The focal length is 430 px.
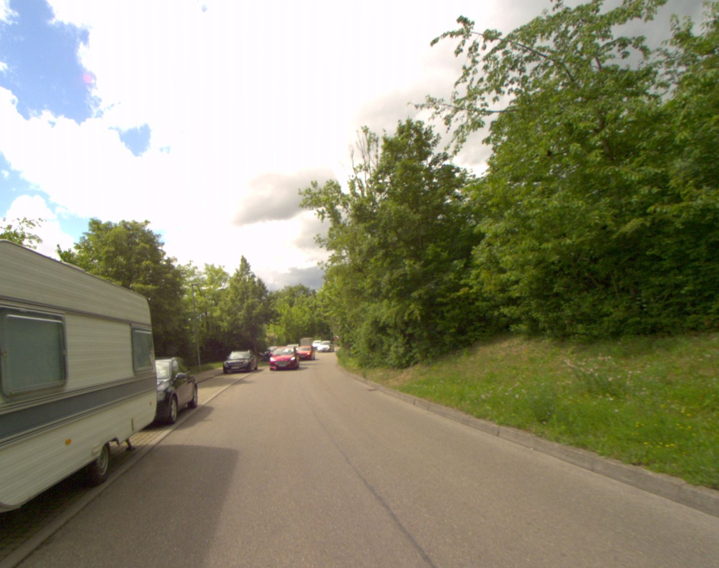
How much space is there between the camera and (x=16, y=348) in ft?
9.75

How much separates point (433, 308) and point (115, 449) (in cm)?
1347

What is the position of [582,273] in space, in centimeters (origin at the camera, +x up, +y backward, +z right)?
(9, -1006, 431)

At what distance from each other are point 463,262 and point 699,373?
9644 mm

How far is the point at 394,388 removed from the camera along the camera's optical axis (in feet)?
47.9

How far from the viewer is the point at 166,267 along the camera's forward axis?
2073cm

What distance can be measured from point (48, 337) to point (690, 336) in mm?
9973

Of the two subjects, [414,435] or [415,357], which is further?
[415,357]

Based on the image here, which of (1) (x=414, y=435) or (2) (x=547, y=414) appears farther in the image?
(1) (x=414, y=435)

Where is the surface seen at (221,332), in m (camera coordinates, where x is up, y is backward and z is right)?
(-4.74, -42.01, -14.00)

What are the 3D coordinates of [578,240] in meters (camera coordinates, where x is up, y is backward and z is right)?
(0.66, -8.79, 3.64)

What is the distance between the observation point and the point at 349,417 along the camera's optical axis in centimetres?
1031

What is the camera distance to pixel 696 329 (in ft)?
28.9

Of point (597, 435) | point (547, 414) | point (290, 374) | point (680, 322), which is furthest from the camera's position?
point (290, 374)

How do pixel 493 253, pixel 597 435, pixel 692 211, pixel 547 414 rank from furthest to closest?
pixel 493 253 > pixel 692 211 > pixel 547 414 > pixel 597 435

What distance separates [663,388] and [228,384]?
1629 cm

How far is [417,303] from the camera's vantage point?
17.7 meters

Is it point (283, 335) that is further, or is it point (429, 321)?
point (283, 335)

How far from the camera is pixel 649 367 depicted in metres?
8.23

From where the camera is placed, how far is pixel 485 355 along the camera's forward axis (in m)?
13.8

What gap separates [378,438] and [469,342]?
25.6 feet

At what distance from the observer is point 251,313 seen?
35538mm

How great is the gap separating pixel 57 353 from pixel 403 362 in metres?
14.3
